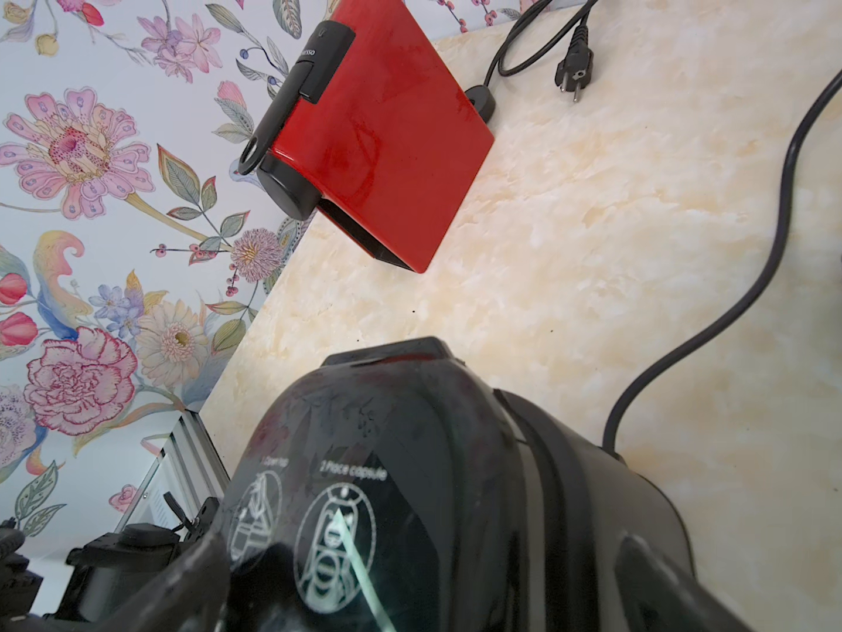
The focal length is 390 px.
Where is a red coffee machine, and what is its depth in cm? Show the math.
Pixel: (371, 140)
Edge pixels: (287, 77), (474, 176)
Span in pixels = √((474 - 287)² + (176 - 77)²) = 212 px
True span ≈ 21.5 cm
Depth = focal length · true span / span in pixels = 390 · 21.5 / 212 = 39.6 cm
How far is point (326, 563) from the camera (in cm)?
8.0
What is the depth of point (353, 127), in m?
0.367
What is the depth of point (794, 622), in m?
0.199
